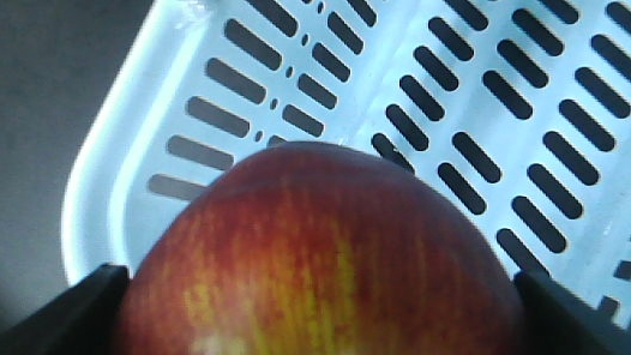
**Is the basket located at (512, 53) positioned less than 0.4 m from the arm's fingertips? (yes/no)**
Yes

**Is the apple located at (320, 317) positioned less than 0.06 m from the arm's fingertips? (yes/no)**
Yes

